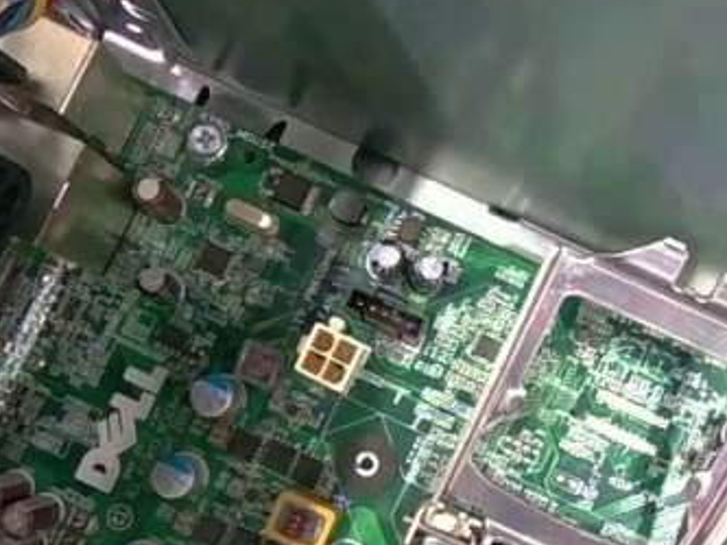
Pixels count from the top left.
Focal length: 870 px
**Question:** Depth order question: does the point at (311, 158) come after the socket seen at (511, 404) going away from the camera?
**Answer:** Yes.

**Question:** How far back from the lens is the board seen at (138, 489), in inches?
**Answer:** Looks like 6.5in.

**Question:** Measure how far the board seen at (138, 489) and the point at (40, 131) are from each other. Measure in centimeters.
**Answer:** Estimated: 6.8cm.

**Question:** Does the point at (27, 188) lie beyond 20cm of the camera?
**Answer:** No.

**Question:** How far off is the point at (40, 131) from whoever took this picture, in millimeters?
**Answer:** Roughly 147mm from the viewpoint.

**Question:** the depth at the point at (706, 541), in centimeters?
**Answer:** The point at (706, 541) sits about 14.3cm away.

